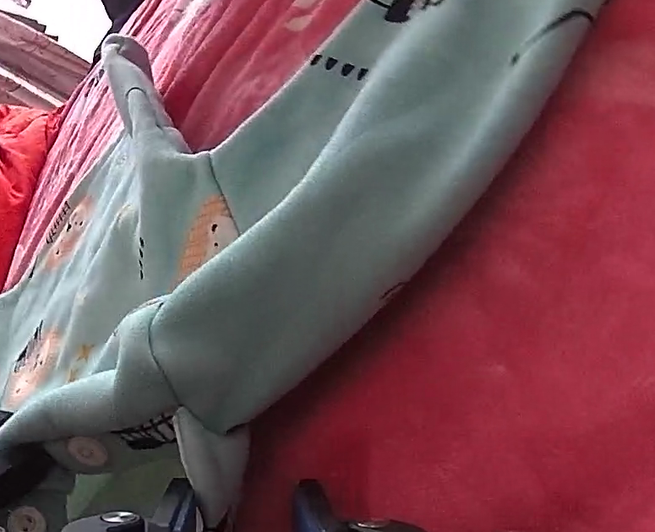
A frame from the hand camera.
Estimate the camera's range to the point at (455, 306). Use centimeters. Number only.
14.9

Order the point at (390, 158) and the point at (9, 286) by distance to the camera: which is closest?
point at (390, 158)

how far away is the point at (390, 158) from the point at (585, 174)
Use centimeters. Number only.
4.9

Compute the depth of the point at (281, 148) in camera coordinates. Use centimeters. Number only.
22.1

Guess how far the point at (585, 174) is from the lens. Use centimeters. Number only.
13.6

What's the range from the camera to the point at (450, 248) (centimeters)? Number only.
16.0

